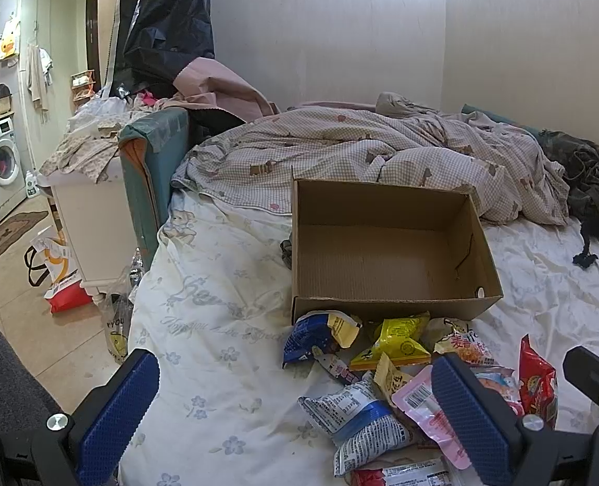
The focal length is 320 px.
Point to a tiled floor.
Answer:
(5, 292)

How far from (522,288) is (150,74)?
126.6cm

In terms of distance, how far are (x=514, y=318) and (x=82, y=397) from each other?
1.121 m

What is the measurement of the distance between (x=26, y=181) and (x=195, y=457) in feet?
10.425

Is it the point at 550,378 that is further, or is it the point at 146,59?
the point at 146,59

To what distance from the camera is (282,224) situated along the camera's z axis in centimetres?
68.3

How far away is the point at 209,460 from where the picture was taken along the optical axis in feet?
0.813

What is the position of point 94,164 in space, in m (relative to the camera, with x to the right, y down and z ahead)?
(-0.577, -0.231, 0.757)

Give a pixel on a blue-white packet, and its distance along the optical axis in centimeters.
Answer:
(360,422), 25.8 centimeters

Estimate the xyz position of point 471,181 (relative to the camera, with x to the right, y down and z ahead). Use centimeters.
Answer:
(38.4, -14.1, 63.6)

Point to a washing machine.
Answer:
(2, 162)

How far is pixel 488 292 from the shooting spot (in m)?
0.402

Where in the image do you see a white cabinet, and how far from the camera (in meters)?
(88, 219), 0.850 meters

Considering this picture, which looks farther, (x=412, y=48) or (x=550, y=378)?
(x=412, y=48)

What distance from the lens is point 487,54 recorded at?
133.4 centimetres

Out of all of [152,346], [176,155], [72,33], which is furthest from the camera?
[72,33]

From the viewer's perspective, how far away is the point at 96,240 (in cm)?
89.6

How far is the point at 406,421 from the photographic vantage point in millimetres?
269

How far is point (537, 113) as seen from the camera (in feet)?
3.685

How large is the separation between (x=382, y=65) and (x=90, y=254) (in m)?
1.826

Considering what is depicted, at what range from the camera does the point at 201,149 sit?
3.074 ft
